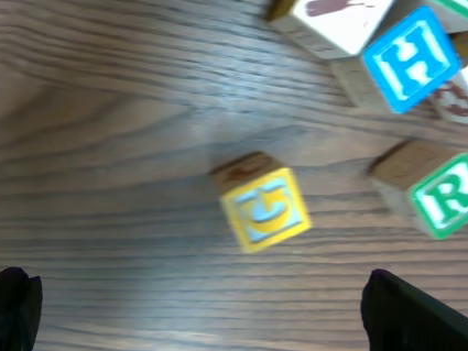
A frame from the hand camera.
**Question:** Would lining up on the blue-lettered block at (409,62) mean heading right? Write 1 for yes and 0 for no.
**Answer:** 1

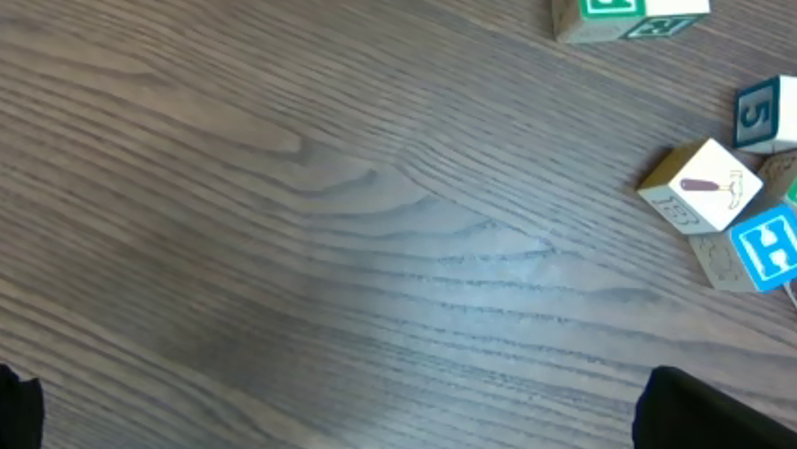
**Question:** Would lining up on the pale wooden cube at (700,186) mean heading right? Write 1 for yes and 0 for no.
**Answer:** 1

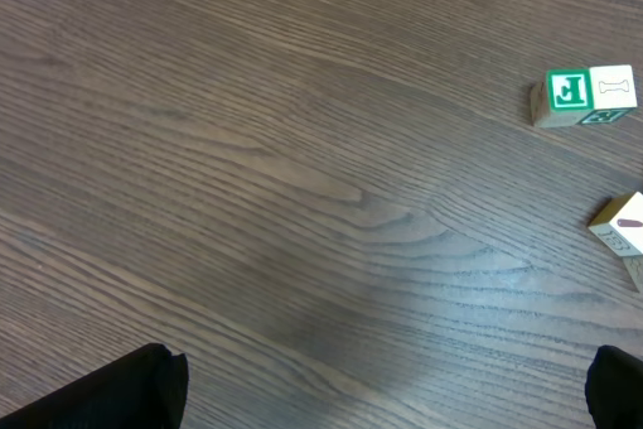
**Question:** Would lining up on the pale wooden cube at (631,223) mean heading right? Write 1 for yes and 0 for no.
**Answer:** 1

